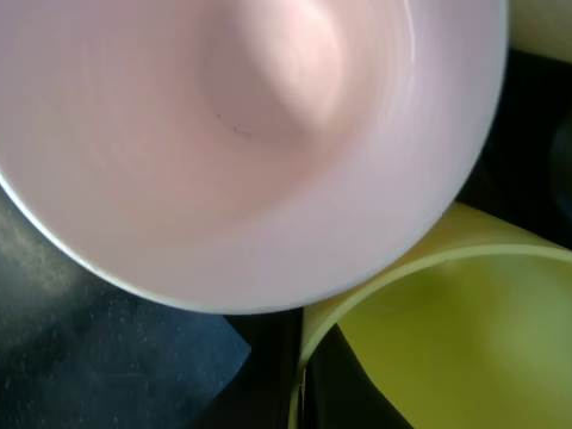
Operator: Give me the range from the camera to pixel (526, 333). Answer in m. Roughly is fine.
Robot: 0.12 m.
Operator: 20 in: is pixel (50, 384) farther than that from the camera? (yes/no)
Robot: no
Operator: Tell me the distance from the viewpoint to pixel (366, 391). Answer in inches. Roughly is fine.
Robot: 3 in, roughly.
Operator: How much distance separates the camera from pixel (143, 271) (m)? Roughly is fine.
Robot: 0.07 m from the camera.
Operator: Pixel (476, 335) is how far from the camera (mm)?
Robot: 138 mm, roughly.
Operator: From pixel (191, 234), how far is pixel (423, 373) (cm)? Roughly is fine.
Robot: The distance is about 11 cm.
